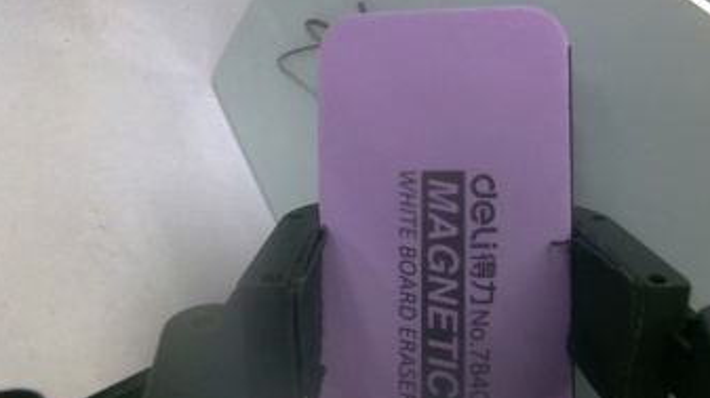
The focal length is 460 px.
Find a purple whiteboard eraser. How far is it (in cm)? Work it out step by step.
Position in the image: (445, 108)
Edge pixels: (329, 235), (569, 235)
Size in pixels = 569 - 329 = 240 px
True size ≈ 4.5 cm
Distance from the camera = focal length × true size / size in pixels = 460 × 4.5 / 240 = 8.6 cm
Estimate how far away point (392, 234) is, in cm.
8.8
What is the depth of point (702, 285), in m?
0.092
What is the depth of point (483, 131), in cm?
8.5
